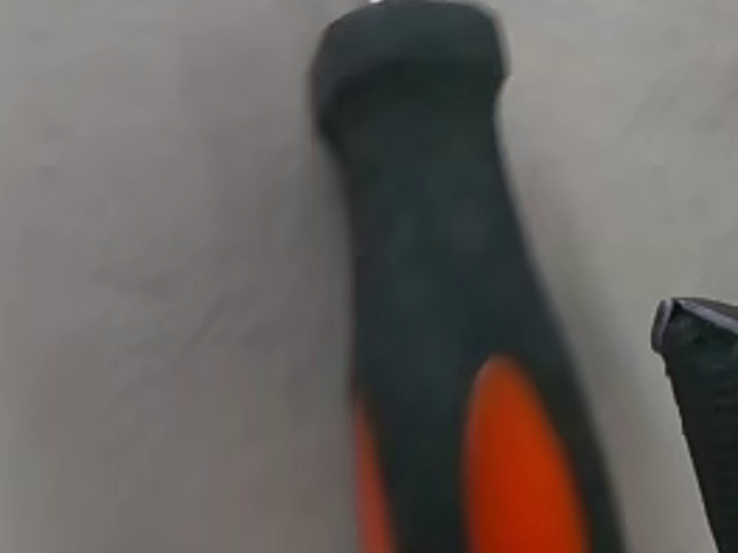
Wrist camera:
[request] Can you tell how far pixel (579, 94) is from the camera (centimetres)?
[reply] 14.4 centimetres
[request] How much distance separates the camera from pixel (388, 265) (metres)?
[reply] 0.115 metres
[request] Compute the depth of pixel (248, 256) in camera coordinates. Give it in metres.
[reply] 0.125 metres
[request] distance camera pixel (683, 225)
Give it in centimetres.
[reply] 13.8 centimetres
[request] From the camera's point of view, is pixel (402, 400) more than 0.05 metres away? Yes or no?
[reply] yes
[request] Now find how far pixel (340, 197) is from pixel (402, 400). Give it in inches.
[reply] 1.1 inches
